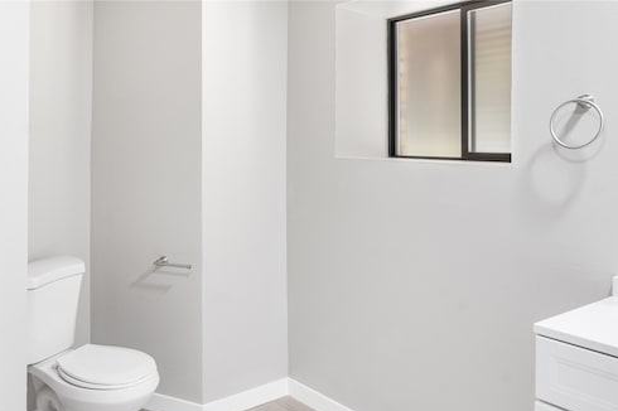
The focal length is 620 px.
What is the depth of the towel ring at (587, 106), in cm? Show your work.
Endpoints: (548, 123), (603, 122)
True size ≈ 17.3 cm
Apparent size = √((603 − 548)² + (123 − 122)²) = 55 px
Depth = focal length × true size ÷ apparent size = 620 × 17.3 ÷ 55 = 195.0 cm
